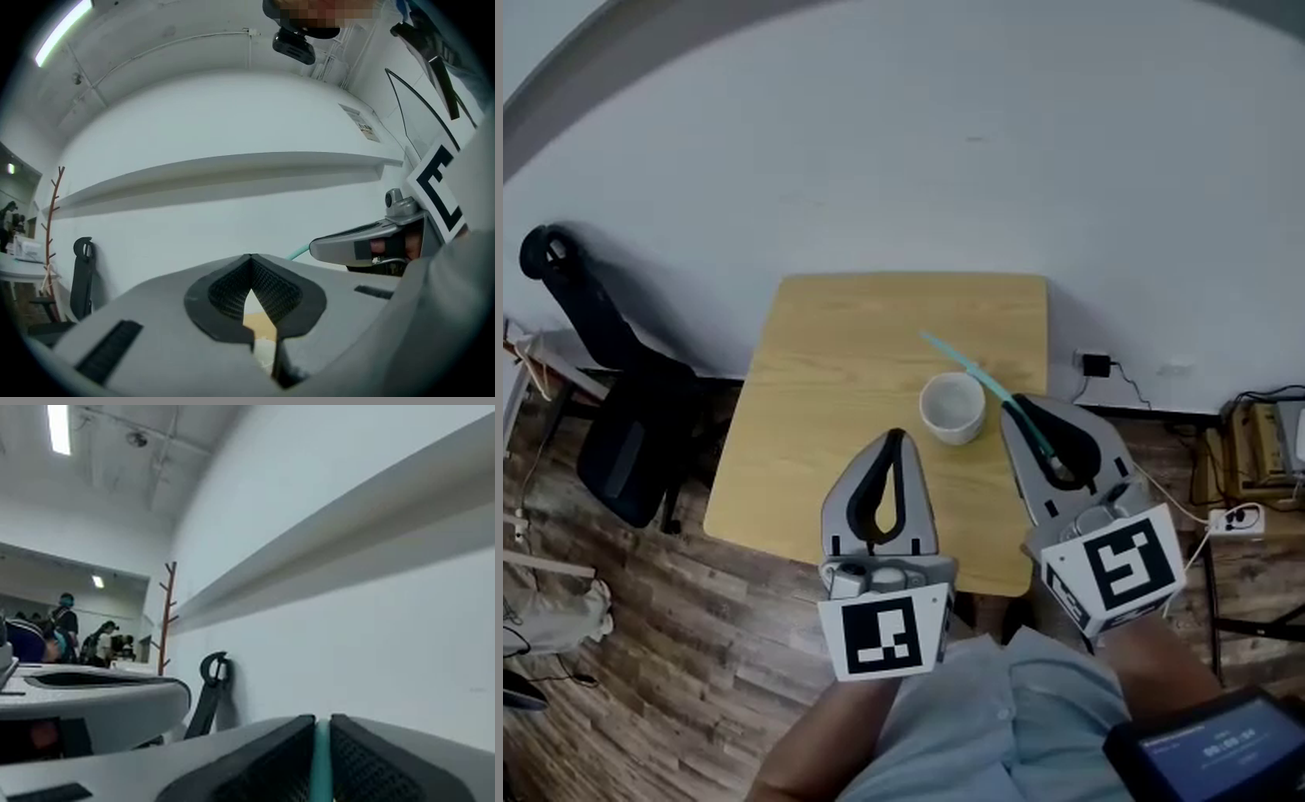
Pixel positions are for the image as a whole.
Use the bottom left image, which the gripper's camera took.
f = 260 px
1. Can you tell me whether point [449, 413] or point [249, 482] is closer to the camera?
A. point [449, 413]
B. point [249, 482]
A
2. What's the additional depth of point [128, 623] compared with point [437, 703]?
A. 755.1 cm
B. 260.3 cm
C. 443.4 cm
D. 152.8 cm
A
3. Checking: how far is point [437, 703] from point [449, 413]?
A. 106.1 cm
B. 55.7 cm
B
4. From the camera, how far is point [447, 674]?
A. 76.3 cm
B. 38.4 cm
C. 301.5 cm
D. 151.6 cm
B
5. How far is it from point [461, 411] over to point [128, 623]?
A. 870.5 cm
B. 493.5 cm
A
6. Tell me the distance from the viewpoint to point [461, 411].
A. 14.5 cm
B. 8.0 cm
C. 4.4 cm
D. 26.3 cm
D
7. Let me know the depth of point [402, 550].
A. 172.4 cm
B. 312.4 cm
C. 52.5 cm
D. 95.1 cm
C
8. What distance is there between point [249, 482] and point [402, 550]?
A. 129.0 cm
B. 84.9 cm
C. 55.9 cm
B
